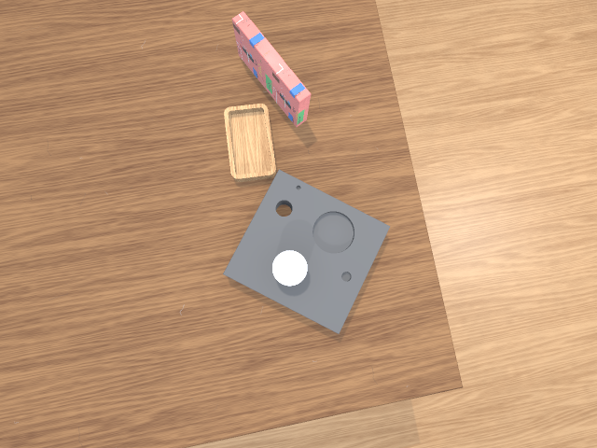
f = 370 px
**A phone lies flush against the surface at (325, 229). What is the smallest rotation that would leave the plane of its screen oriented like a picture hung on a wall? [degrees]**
90 deg

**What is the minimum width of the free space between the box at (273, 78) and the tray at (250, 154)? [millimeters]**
19 mm

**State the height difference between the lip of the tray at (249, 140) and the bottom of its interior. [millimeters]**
12 mm

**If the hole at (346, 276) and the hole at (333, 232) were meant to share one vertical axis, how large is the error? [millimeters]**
59 mm

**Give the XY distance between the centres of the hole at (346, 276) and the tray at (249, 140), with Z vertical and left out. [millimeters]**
223 mm

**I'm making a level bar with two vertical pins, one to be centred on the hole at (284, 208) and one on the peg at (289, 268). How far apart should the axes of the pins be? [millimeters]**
77 mm

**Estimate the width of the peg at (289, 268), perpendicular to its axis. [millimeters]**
42 mm

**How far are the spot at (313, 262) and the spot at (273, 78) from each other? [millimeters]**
240 mm

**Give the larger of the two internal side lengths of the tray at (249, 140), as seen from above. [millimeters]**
91 mm

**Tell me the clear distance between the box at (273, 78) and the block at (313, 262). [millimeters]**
75 mm

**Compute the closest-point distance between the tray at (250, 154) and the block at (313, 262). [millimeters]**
5 mm

